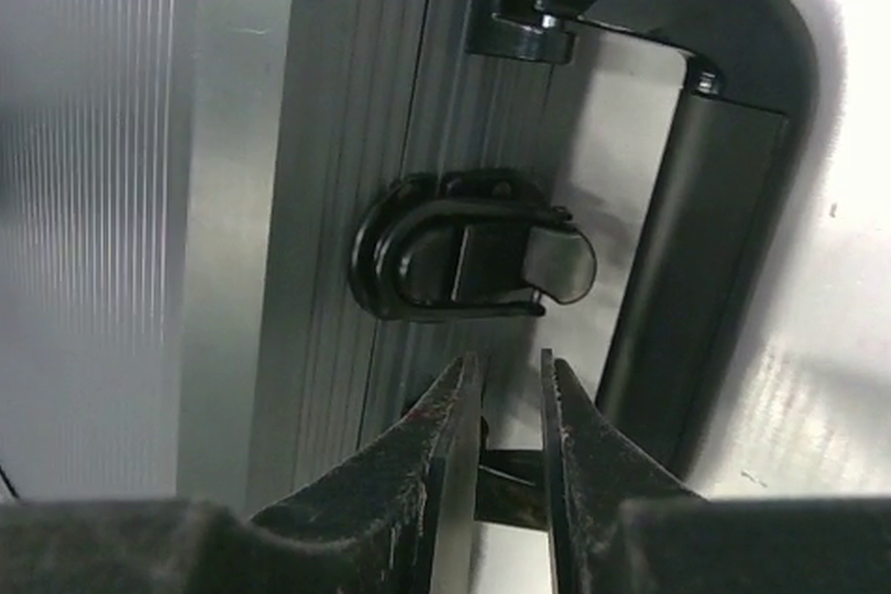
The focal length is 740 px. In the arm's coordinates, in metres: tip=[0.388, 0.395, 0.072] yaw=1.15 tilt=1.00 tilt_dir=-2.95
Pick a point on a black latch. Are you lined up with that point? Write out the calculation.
Black latch: pixel (453, 246)
Where the gripper would land if lowered straight down: (627, 342)
Offset right in the picture: about -0.029 m
Offset up in the picture: about 0.024 m
Picture right, in the arm's axes = (cos(yaw), sin(yaw)) = (cos(1.15), sin(1.15)) = (0.408, 0.913)
Picture up, in the arm's axes = (-sin(yaw), cos(yaw)) = (-0.913, 0.408)
Move = offset right * picture right + offset up * picture up = -0.029 * (0.408, 0.913) + 0.024 * (-0.913, 0.408) = (-0.034, -0.017) m
New position = tip + move = (0.388, 0.395) + (-0.034, -0.017) = (0.354, 0.378) m
Length of the move = sqrt((-0.034)^2 + (-0.017)^2) = 0.038 m
Lined up (within 0.02 m)? 0.038 >= 0.02, so no
